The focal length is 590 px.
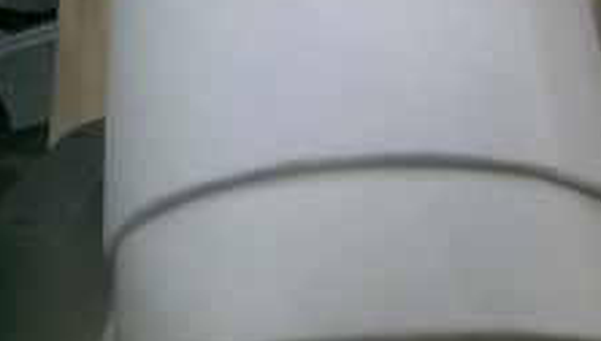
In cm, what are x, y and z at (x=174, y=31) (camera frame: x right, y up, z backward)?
(-1.3, 1.4, -5.8)

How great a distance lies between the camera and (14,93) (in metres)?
1.162

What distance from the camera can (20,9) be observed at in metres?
1.390

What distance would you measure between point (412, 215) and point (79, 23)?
27.7 centimetres

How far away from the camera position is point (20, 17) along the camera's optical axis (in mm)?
1250

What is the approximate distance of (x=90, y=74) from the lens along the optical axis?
262 mm

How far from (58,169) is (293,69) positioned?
0.036 meters

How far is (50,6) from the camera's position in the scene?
1.376 meters

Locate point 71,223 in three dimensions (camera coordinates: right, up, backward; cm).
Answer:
(-2.4, -0.5, -6.1)

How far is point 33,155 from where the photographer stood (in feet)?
1.297

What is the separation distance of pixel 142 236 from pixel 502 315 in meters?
0.033

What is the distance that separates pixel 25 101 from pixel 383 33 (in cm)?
123.1

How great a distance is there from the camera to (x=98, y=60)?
267 mm

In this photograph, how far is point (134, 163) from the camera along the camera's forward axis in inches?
2.27

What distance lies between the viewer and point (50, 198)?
64 millimetres

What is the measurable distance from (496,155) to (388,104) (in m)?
0.011

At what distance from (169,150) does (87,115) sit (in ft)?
0.690

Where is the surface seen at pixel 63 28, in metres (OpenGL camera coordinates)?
(-0.118, 0.071, -0.285)
